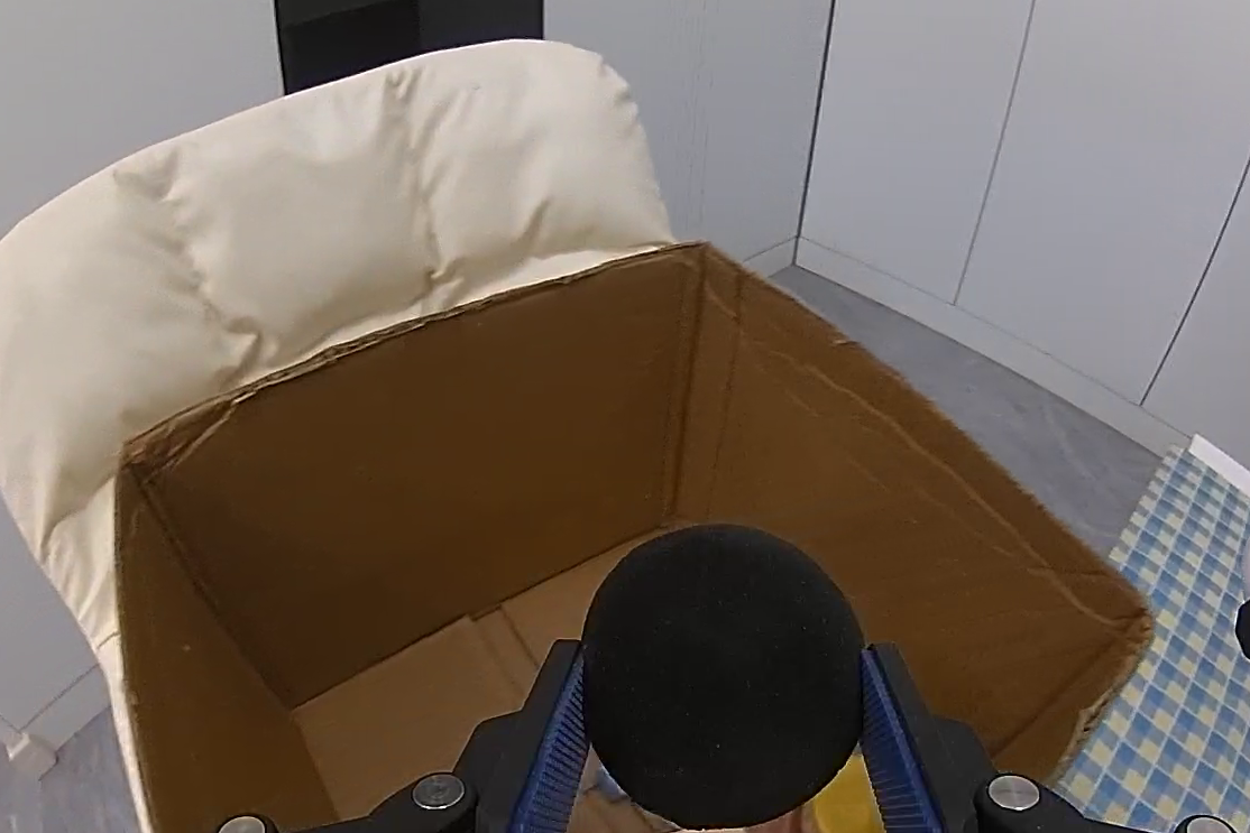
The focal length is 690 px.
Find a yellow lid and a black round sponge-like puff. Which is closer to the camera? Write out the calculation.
Yellow lid: pixel (846, 815), depth ≈ 29.0 cm
Black round sponge-like puff: pixel (722, 653), depth ≈ 10.6 cm
Depths: 10.6 < 29.0
Closer: black round sponge-like puff
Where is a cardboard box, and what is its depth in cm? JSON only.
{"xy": [360, 546], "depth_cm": 30.7}
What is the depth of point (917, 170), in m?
1.309
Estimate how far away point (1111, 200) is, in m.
1.068
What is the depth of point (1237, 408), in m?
1.089
